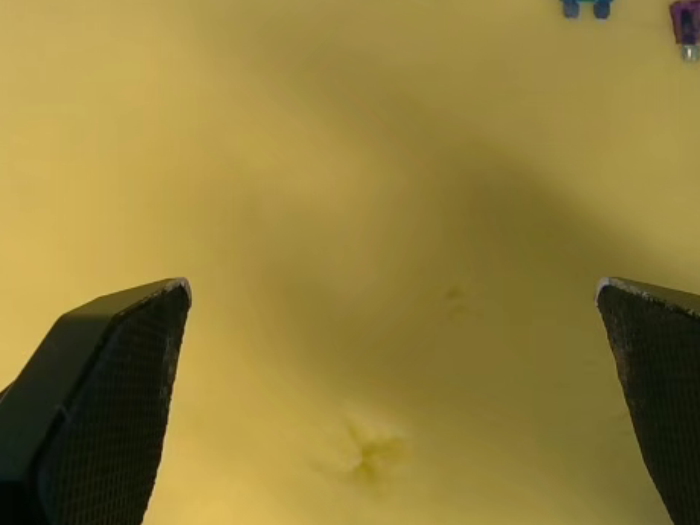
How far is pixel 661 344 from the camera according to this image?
0.09m

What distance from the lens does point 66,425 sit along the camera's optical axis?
6.1 centimetres

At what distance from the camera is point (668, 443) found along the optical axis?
3.29 inches

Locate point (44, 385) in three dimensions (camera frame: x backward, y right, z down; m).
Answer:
(-0.064, -0.033, 0.013)

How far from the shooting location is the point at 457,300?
168mm

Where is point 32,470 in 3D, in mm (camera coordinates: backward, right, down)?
(-57, -30, 20)

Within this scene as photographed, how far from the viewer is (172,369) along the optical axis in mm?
98

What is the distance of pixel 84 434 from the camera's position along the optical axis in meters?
0.07

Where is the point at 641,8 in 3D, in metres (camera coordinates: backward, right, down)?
(-0.194, 0.095, -0.083)

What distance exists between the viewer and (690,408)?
0.257 ft

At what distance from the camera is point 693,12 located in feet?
0.63

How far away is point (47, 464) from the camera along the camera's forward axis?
5.8 cm

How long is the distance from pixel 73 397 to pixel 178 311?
3.7 cm
